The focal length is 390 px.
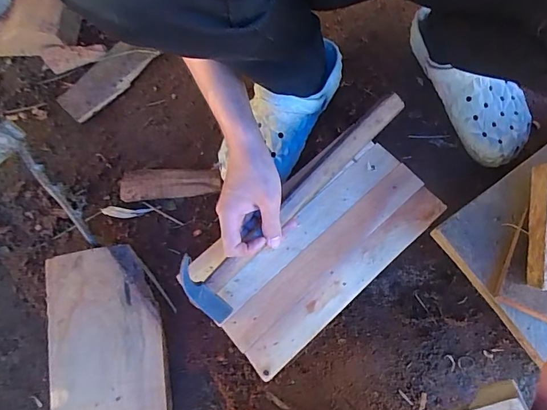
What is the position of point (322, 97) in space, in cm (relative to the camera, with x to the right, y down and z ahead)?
(7.9, -16.1, 59.0)

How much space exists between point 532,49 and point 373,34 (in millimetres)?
435

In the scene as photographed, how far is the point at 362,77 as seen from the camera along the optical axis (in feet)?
2.139

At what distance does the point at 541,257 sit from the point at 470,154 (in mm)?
263

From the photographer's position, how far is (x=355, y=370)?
1.669 feet

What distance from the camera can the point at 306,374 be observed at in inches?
20.32

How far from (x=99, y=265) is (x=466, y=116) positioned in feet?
1.845

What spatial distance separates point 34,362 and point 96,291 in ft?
0.536

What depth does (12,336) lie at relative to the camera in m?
0.622

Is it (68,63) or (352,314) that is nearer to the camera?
(352,314)

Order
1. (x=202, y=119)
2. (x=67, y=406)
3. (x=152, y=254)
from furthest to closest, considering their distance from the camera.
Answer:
(x=202, y=119), (x=152, y=254), (x=67, y=406)

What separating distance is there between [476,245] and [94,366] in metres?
0.504

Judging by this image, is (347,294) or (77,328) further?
(77,328)

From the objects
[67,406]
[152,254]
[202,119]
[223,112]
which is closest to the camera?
[223,112]

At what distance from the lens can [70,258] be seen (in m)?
0.562

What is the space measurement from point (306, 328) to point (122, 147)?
17.17 inches

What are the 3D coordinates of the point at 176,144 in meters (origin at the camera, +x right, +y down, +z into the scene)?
(-0.150, -0.096, 0.677)

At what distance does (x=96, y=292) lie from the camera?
550 mm

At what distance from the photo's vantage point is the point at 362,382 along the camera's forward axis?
501mm

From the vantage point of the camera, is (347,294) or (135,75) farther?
(135,75)

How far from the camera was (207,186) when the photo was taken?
2.040 feet

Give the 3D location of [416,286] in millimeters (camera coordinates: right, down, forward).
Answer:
(210, 119, 531)

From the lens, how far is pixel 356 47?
674 millimetres
